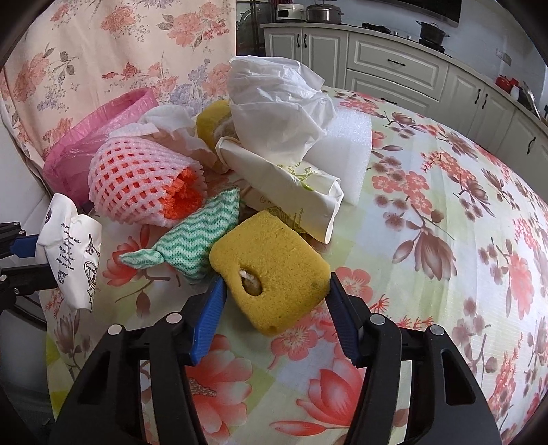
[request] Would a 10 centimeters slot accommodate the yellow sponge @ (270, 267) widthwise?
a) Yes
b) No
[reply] a
